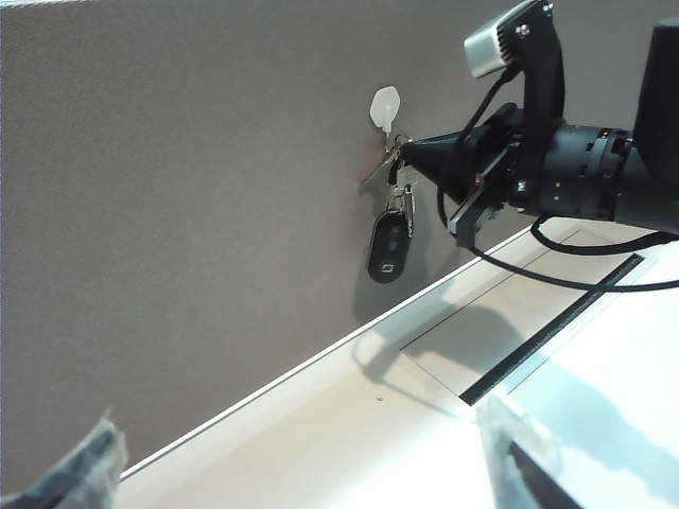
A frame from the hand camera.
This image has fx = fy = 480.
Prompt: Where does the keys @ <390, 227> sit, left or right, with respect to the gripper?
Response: right

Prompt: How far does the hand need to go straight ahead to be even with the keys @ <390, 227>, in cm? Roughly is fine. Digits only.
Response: 33

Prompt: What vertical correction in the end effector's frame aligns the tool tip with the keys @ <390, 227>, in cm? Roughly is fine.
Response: down by 11

